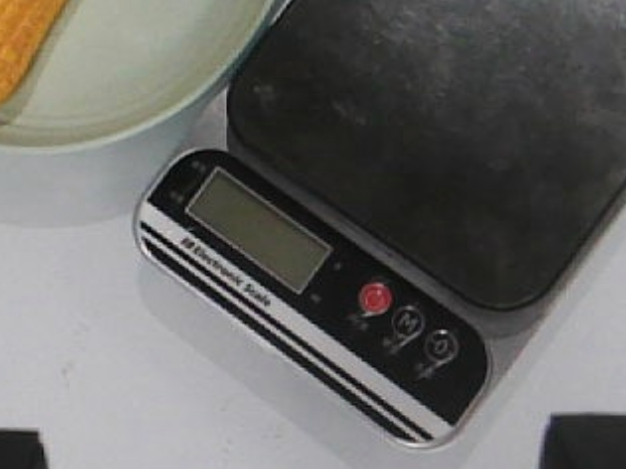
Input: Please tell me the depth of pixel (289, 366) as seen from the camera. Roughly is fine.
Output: about 38 centimetres
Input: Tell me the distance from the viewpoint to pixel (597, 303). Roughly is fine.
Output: about 37 centimetres
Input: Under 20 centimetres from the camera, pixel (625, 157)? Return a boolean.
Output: false
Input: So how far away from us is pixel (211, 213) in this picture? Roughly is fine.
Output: about 36 centimetres
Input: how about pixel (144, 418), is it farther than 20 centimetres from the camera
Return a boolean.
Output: true
